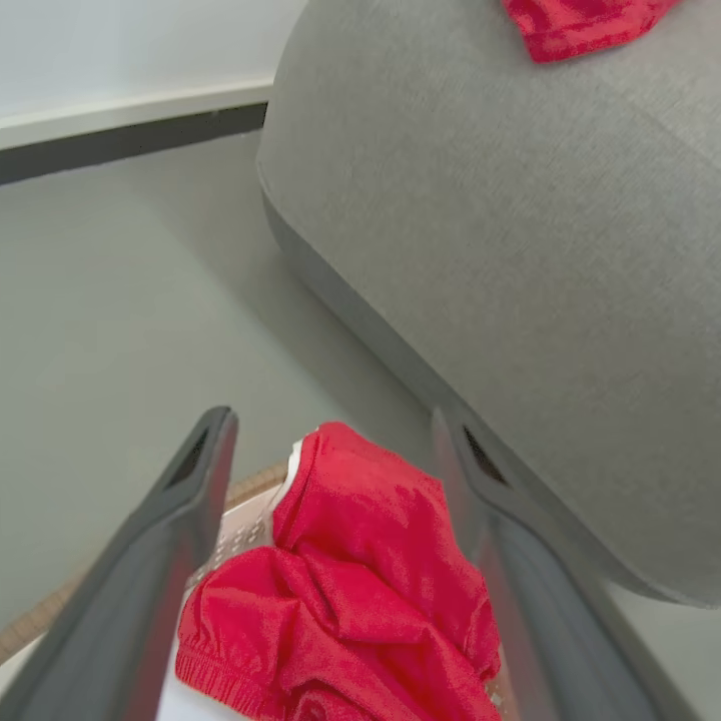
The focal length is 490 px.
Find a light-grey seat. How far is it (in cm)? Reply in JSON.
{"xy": [626, 236], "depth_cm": 27.2}
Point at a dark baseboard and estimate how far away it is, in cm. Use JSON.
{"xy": [123, 143], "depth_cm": 56.1}
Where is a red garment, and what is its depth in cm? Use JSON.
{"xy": [336, 627], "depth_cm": 25.6}
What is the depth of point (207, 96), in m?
0.588
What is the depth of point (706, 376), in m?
0.270
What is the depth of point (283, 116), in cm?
39.6
